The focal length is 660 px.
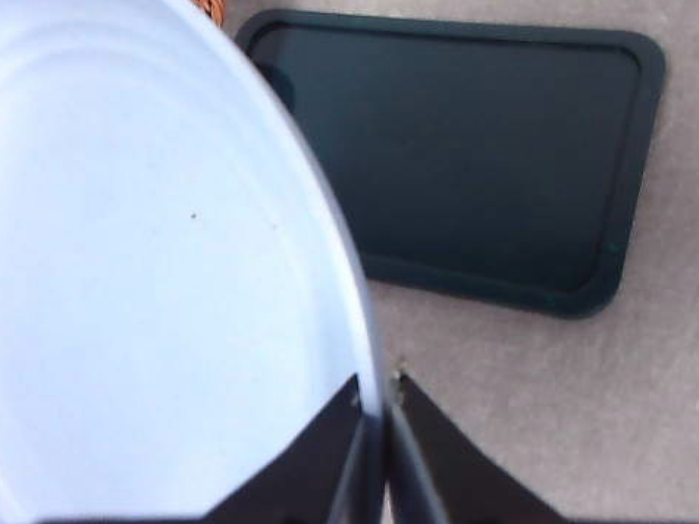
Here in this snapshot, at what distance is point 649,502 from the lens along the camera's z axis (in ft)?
0.985

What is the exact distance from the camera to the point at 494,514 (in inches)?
3.13

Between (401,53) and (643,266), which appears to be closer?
(643,266)

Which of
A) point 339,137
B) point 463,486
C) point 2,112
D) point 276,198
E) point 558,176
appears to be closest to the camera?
point 463,486

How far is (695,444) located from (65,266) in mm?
277

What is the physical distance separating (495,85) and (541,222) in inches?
3.52

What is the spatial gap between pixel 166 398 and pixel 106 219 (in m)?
0.050

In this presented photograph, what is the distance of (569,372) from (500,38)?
0.651 feet

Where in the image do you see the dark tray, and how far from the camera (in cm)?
(485, 148), 37.5 cm

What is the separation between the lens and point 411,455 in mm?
97

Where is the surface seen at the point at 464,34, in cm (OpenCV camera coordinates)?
(6.9, -13.7, 39.7)

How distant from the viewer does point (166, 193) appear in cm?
16.3

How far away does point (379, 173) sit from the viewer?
0.392m

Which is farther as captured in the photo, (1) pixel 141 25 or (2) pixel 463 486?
(1) pixel 141 25

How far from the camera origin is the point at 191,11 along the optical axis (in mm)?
131

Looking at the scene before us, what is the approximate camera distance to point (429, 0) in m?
0.420

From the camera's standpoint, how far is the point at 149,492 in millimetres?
187

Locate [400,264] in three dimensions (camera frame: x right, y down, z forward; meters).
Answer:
(0.028, 0.002, 0.370)
